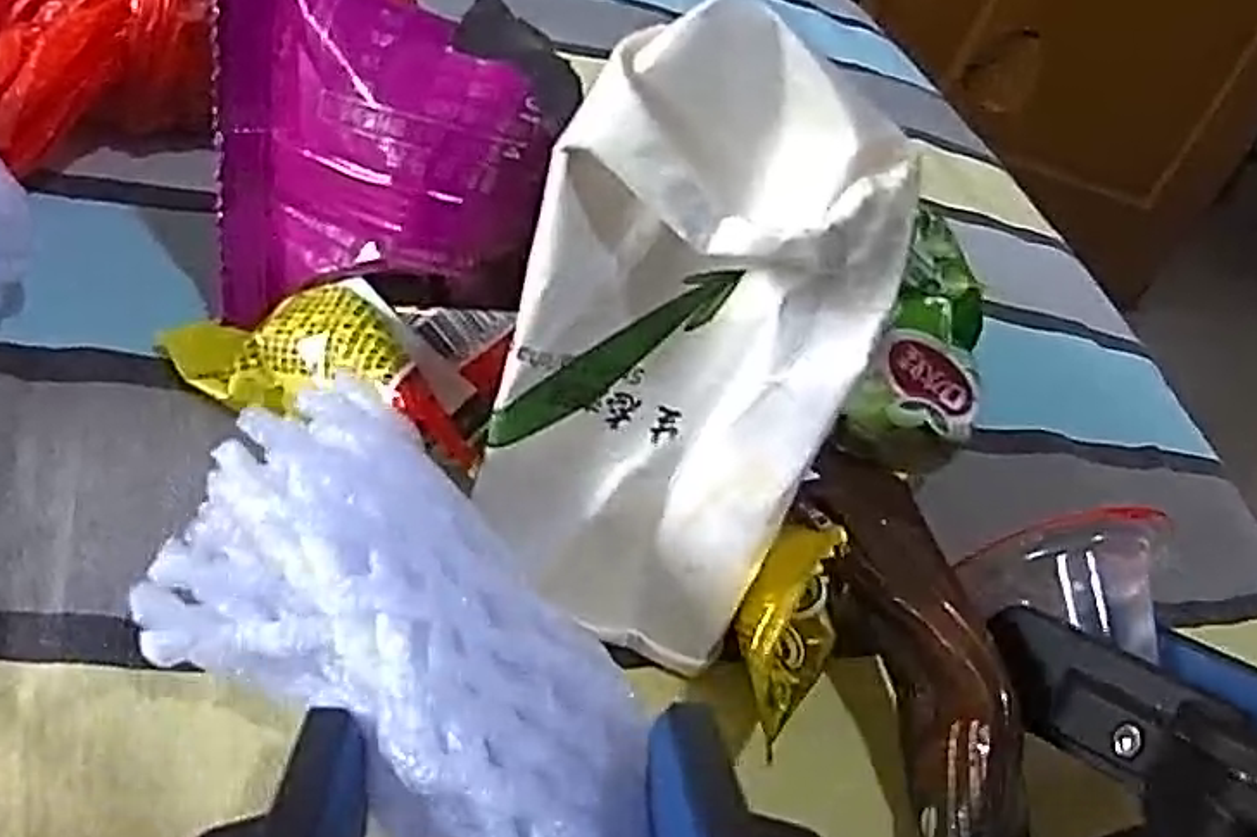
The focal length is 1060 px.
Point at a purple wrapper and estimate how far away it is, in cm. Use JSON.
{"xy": [366, 144], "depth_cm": 15.4}
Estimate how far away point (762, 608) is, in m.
0.15
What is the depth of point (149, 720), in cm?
12.9
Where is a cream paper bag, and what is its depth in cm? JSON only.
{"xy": [722, 228], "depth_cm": 12.2}
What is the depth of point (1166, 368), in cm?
150.6
